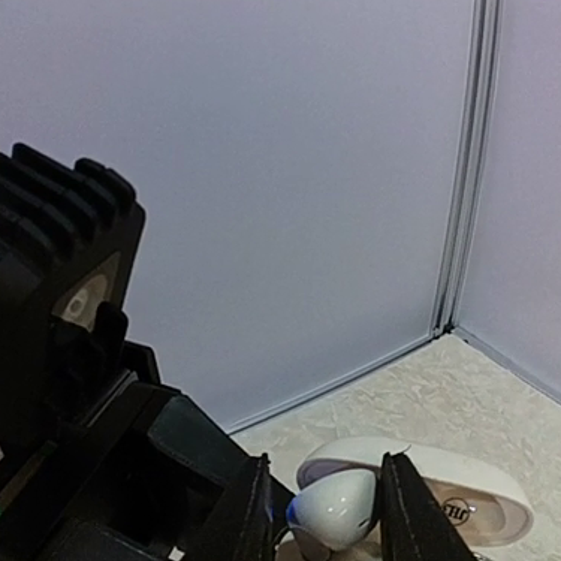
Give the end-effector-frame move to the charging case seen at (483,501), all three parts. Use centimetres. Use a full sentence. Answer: The three-part move needed to put the fingertips on the charging case seen at (483,501) is 3.5 cm right, 1.0 cm down and 0.2 cm back.
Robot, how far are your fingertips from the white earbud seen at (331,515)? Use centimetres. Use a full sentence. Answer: The distance from the fingertips to the white earbud seen at (331,515) is 1.4 cm.
